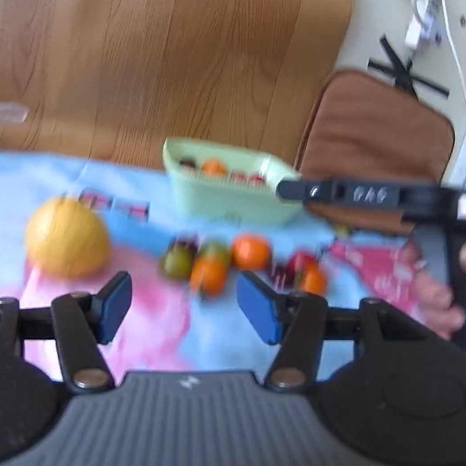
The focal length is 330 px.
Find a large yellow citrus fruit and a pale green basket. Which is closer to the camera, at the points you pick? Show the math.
Large yellow citrus fruit: pixel (67, 238), depth ≈ 20.9 cm
Pale green basket: pixel (226, 202), depth ≈ 34.9 cm
Depths: 20.9 < 34.9
Answer: large yellow citrus fruit
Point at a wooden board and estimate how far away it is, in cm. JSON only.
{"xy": [114, 28], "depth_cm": 42.0}
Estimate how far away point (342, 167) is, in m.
0.536
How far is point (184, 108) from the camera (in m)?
0.493
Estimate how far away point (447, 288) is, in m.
0.154
